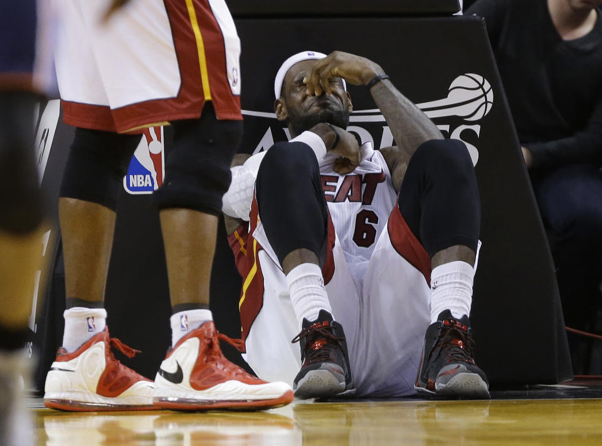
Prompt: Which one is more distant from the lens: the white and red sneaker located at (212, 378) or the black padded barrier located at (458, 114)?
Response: I'd go with the black padded barrier.

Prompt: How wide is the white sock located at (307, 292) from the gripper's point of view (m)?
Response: Approximately 0.09 m.

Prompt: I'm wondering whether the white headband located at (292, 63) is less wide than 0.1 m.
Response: no

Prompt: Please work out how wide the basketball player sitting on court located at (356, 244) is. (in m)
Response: Looks like 0.66 m.

